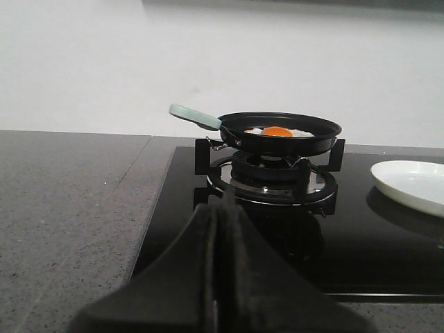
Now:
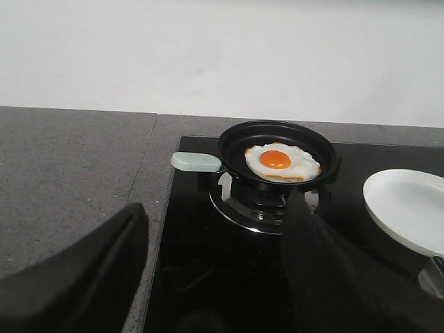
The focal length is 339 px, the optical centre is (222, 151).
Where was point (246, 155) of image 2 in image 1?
[247, 131]
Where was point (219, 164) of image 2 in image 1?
[219, 122]
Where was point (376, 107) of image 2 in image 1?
[369, 126]
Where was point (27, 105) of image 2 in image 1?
[18, 127]
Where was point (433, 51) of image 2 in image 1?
[415, 69]
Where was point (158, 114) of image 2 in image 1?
[152, 136]
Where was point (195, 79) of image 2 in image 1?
[190, 98]
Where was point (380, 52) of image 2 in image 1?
[366, 70]
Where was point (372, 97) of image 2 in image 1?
[364, 116]
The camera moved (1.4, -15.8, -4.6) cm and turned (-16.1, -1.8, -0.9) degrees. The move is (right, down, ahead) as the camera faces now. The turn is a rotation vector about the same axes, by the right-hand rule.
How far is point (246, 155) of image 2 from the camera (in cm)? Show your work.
In image 1: (247, 131)
Lens distortion: small
Corrected for the turn = (247, 131) rotated by (16.1, 1.8, 0.9) degrees = (261, 31)
Disparity in y = 31 − 155 = -124 px
Pixels from centre = 31 − 151 = -120 px
Depth = (focal length × move down − pixels from centre × move ahead) / disparity = (339 × (-15.8) − (-120) × (-4.6)) / (-124) = (-5356.2 − 552) / (-124) = -5908.2 / (-124) = 47.6 cm
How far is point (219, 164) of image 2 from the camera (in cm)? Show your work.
In image 1: (219, 122)
Lens distortion: small
Corrected for the turn = (219, 122) rotated by (16.1, 1.8, 0.9) degrees = (231, 21)
Disparity in y = 21 − 164 = -143 px
Pixels from centre = 21 − 151 = -130 px
Depth = (focal length × move down − pixels from centre × move ahead) / disparity = (339 × (-15.8) − (-130) × (-4.6)) / (-143) = (-5356.2 − 598) / (-143) = -5954.2 / (-143) = 41.6 cm
